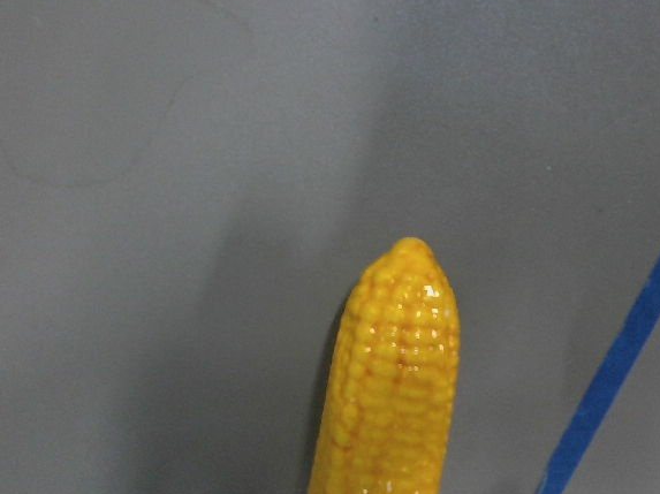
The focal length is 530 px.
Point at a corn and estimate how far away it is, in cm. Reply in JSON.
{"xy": [387, 410], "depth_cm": 14.2}
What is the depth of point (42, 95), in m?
0.17
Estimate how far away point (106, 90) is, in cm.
16.5
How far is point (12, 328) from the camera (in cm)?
17.5
